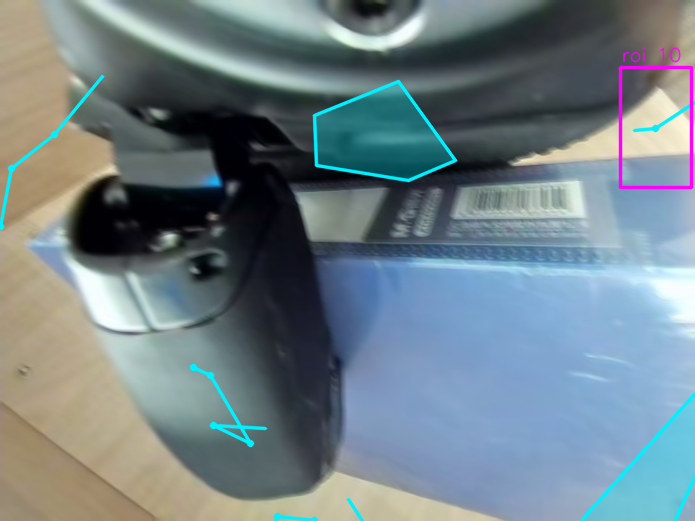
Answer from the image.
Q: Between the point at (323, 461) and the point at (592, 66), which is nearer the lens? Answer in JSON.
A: {"answer": "point at (592, 66)"}
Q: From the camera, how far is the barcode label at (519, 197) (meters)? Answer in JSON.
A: {"answer_m": 0.085}
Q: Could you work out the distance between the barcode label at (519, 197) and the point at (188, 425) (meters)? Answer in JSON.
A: {"answer_m": 0.091}
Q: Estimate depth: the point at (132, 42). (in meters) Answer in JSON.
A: {"answer_m": 0.041}
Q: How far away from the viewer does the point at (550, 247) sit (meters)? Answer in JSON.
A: {"answer_m": 0.070}
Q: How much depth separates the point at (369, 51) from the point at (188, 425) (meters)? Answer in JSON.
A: {"answer_m": 0.022}
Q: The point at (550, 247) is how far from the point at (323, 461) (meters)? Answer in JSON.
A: {"answer_m": 0.074}
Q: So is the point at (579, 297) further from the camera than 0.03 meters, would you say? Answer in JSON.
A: {"answer": true}
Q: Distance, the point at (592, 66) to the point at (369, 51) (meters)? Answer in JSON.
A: {"answer_m": 0.031}
